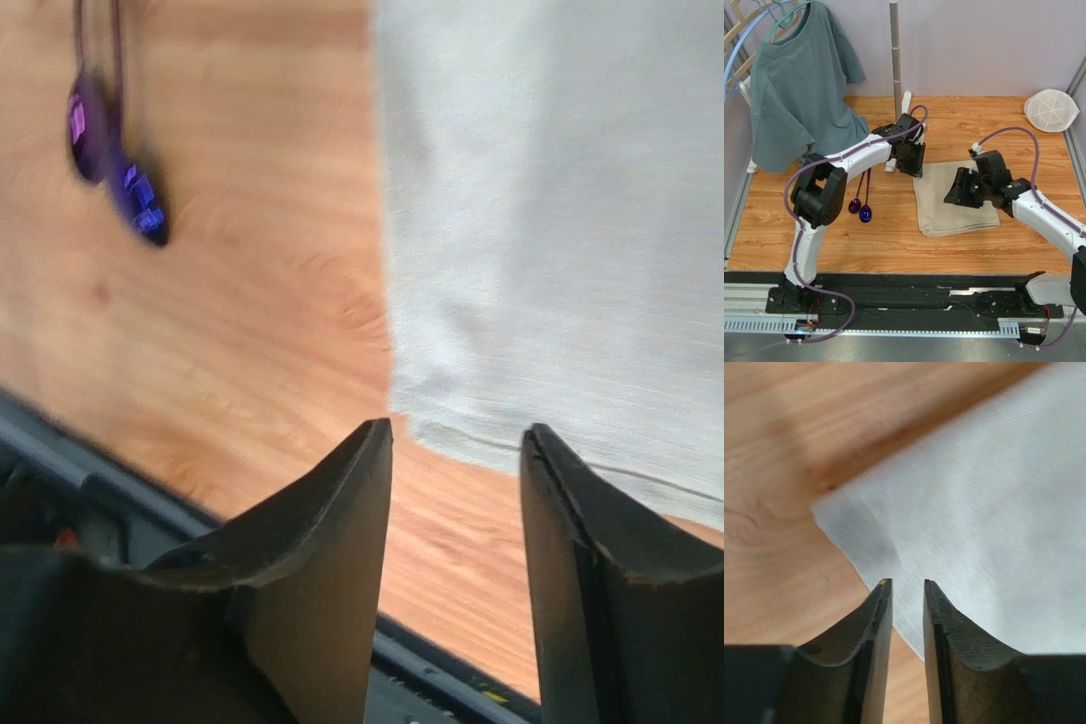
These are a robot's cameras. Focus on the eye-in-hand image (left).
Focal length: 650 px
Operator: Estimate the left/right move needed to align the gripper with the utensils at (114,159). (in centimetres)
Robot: 17.0 cm to the left.
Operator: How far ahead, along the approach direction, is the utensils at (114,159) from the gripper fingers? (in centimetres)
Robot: 19.9 cm.
